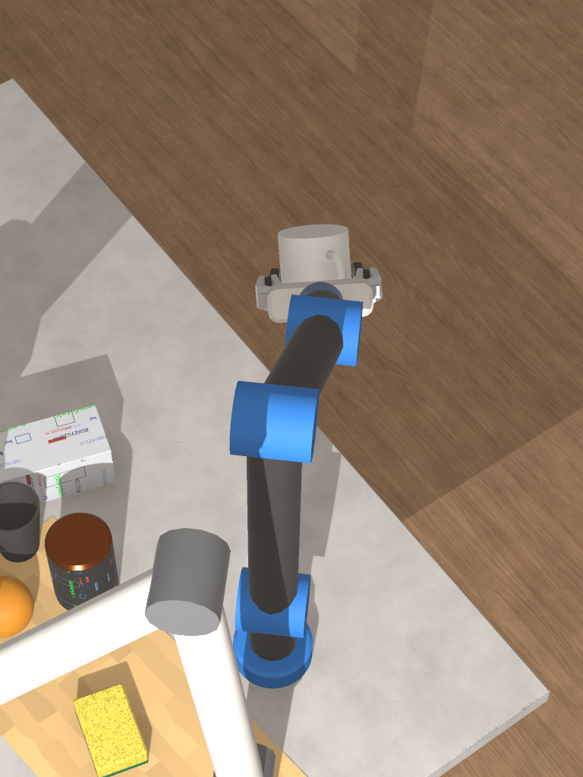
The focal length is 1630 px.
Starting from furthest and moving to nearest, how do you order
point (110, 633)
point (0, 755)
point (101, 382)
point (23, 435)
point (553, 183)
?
point (553, 183)
point (101, 382)
point (23, 435)
point (0, 755)
point (110, 633)

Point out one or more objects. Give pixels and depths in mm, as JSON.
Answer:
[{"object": "mug", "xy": [314, 253], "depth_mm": 1913}, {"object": "cup", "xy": [17, 517], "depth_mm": 1905}]

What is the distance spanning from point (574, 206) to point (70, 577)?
5.660ft

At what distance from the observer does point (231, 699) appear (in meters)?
1.38

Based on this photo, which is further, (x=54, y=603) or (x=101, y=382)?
(x=101, y=382)

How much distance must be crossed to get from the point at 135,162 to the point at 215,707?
2.03m

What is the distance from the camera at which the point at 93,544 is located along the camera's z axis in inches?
70.36

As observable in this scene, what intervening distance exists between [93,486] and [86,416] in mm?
87

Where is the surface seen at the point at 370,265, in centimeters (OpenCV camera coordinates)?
(15.1, -23.4, 311.2)

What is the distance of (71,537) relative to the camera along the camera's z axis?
1.79 m

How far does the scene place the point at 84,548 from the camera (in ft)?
5.85

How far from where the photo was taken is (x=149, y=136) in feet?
10.84

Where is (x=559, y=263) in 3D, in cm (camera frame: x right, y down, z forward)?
(51.3, -23.9, 312.1)

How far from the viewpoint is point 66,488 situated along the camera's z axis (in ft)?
6.36

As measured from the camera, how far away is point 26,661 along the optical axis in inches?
50.84

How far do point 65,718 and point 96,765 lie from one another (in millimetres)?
82

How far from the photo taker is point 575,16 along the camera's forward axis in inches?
138.84

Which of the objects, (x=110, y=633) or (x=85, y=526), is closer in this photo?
(x=110, y=633)
